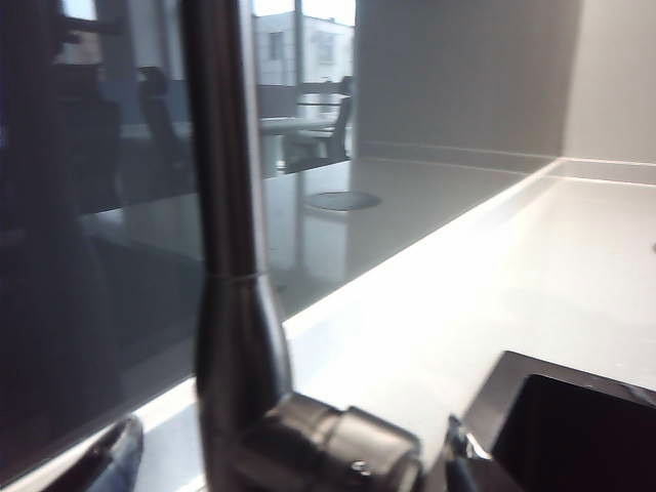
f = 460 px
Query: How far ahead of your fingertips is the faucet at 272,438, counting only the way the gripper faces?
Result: approximately 5.3cm
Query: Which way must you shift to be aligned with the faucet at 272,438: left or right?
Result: left
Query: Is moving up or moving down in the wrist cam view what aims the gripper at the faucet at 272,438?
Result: down
